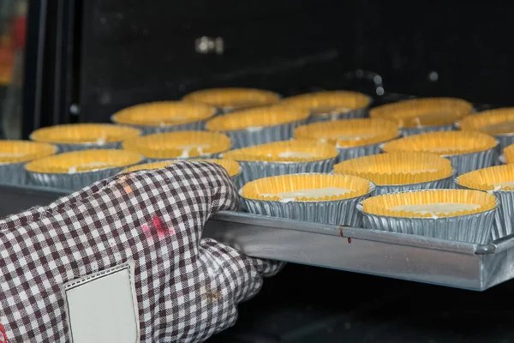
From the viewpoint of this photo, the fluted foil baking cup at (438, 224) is seventy-six centimetres away.
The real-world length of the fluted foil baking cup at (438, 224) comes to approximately seven centimetres.
